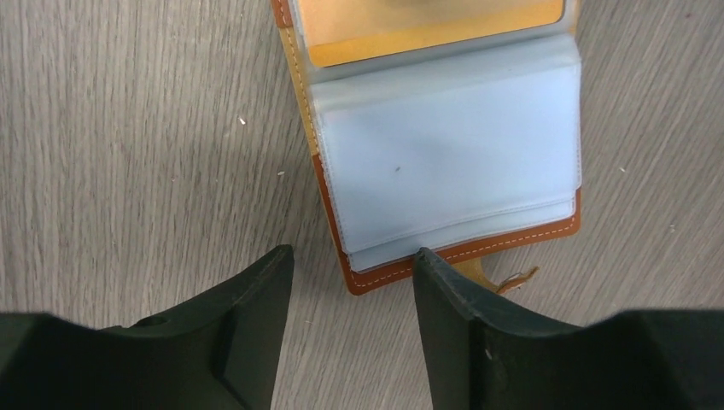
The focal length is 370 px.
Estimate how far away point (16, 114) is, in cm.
12.2
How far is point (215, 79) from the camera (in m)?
0.126
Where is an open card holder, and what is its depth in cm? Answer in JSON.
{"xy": [444, 154], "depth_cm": 13.2}
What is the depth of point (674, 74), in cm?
14.8
